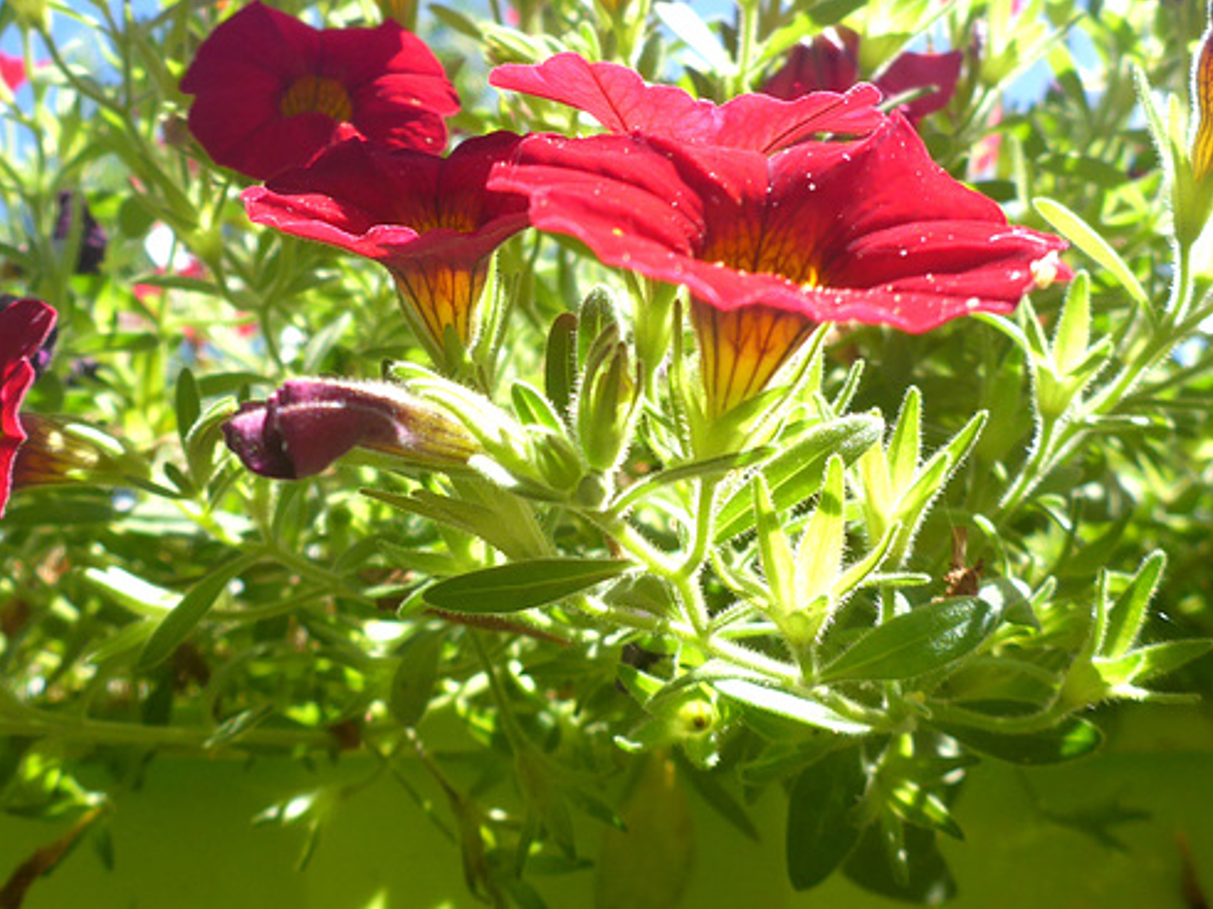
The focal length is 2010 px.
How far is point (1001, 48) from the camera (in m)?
0.226
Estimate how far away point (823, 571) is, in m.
0.154
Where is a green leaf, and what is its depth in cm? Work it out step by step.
Pixel: (520, 584)
Endpoints: (423, 599), (628, 566)
Span in the image = sqrt((628 - 423)^2 + (599 - 566)^2) = 208 px
Physical span ≈ 1.5 cm
Depth = focal length * physical span / span in the image = 2010 * 1.5 / 208 = 14.5 cm
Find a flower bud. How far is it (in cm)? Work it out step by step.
Pixel: (342, 428)
Endpoints: (223, 431), (460, 428)
Span in the image = sqrt((460 - 223)^2 + (431 - 428)^2) = 237 px
Physical span ≈ 1.6 cm
Depth = focal length * physical span / span in the image = 2010 * 1.6 / 237 = 13.6 cm
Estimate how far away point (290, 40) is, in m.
0.194
